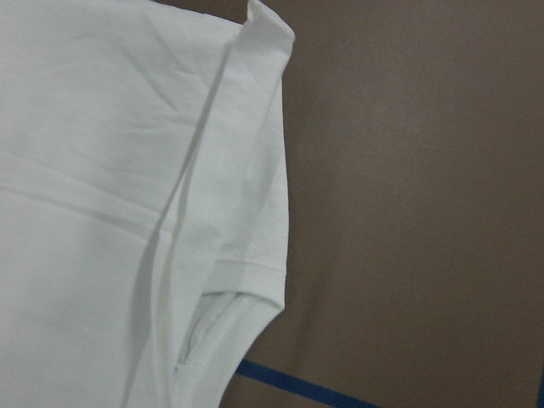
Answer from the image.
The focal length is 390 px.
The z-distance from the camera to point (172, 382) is 0.247 meters.
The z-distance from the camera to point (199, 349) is 0.253 meters.
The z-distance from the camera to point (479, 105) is 0.323 meters.
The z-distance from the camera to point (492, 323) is 0.291 meters.
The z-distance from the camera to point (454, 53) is 0.329 meters.
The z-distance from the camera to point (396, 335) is 0.278 meters.
